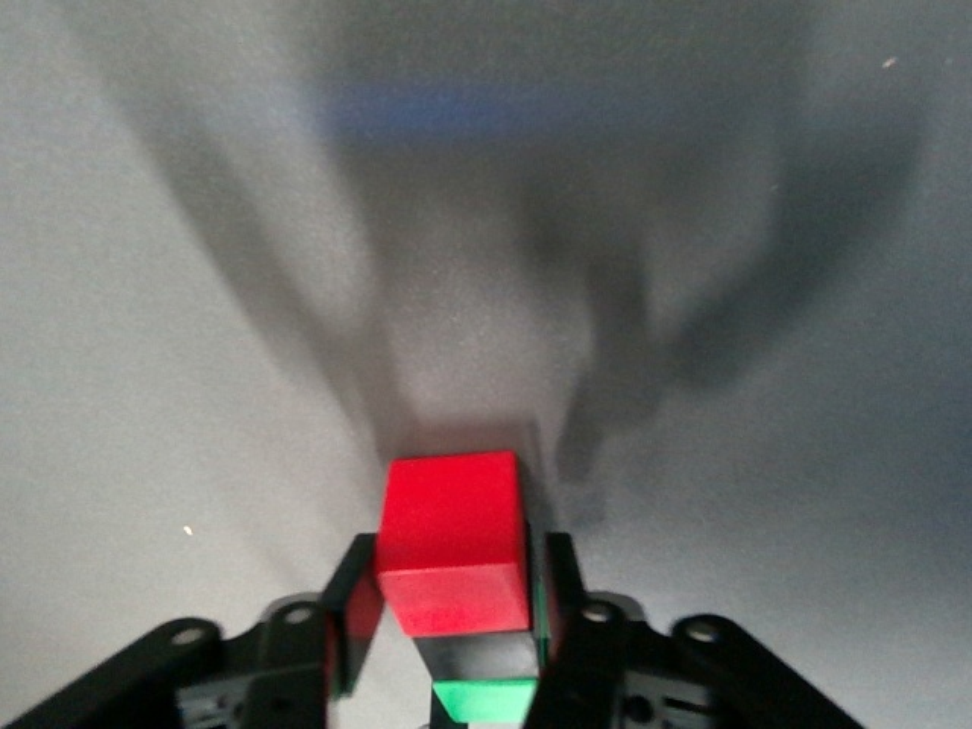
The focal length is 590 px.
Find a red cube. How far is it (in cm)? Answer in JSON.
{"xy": [450, 553], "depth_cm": 14.0}
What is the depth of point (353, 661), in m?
0.128
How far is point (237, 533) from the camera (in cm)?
18.3
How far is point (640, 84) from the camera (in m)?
0.101
